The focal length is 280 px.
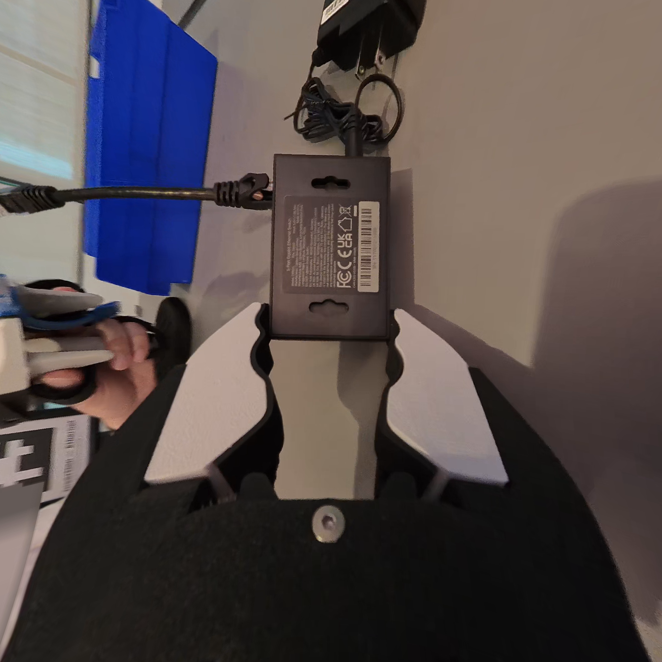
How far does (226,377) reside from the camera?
0.275 ft

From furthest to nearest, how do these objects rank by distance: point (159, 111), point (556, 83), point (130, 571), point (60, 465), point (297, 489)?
1. point (60, 465)
2. point (159, 111)
3. point (297, 489)
4. point (556, 83)
5. point (130, 571)

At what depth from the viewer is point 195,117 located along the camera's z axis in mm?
323

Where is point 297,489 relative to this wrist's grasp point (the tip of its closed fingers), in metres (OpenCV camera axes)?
(-0.024, 0.128, 0.063)

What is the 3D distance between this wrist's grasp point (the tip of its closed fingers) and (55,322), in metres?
0.183

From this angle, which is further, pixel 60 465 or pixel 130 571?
pixel 60 465

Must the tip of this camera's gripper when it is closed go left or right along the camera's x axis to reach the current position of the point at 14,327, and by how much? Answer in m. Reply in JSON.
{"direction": "left", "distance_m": 0.155}

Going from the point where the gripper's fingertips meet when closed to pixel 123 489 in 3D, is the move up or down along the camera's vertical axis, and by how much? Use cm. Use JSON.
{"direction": "down", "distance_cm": 4.2}

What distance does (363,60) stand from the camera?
0.147 m

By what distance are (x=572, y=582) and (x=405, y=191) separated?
0.150m

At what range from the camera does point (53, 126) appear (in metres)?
1.947

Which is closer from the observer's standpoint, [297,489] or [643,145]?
[643,145]

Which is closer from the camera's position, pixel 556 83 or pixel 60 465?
pixel 556 83

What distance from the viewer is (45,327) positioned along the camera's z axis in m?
0.172

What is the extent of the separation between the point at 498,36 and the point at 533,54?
0.066 ft

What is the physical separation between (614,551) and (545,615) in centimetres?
8.2

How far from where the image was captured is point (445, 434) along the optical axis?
69mm

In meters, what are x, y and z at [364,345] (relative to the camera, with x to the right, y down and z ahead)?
(0.020, 0.009, 0.162)

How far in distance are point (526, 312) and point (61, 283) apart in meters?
0.290

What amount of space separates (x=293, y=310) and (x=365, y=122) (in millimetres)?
109

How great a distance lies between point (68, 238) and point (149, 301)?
243.5 cm

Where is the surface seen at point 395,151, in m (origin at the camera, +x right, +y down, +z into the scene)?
(0.035, -0.096, 0.148)

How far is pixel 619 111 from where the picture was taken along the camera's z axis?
8.9 centimetres

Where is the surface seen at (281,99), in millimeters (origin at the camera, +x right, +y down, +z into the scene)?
(-40, -189, 227)

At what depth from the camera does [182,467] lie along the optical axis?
60 mm

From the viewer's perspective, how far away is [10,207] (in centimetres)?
14.7

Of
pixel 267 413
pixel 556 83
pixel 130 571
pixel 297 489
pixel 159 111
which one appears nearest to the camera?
pixel 130 571
